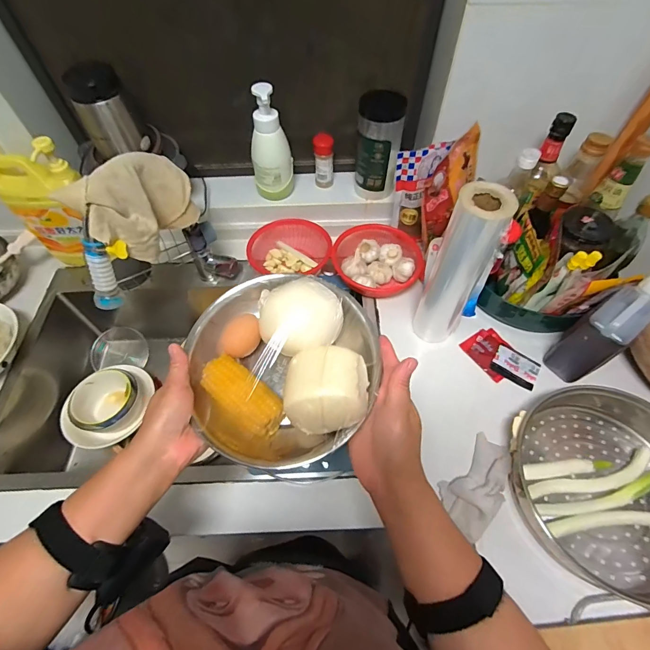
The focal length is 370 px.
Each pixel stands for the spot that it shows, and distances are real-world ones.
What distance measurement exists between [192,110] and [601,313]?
862mm

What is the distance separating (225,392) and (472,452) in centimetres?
40.8

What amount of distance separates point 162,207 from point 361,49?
455mm

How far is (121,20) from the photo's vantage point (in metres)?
0.624

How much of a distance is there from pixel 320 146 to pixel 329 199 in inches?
4.32

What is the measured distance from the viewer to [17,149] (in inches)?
25.45

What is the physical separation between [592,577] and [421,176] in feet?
2.125

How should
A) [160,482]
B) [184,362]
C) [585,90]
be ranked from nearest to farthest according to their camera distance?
1. [160,482]
2. [184,362]
3. [585,90]

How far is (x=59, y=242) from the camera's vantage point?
0.710 metres

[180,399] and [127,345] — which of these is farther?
[127,345]

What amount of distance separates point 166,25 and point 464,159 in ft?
1.946

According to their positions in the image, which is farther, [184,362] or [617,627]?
[617,627]

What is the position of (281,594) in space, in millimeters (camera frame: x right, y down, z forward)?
(-34, 212, 288)

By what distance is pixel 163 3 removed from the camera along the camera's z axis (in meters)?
0.638

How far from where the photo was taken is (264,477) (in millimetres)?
555

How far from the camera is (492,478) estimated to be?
0.533 meters

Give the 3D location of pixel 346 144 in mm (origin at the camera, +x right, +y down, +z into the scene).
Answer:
(45, -386, 779)

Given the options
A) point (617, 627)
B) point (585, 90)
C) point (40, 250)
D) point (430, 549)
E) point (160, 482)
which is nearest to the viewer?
point (430, 549)

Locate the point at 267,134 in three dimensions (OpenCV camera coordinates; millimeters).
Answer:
(-104, -348, 667)

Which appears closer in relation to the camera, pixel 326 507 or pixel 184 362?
pixel 184 362

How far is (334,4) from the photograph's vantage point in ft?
1.982

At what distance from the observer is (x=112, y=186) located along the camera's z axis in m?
0.472

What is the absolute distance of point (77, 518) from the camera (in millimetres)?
302
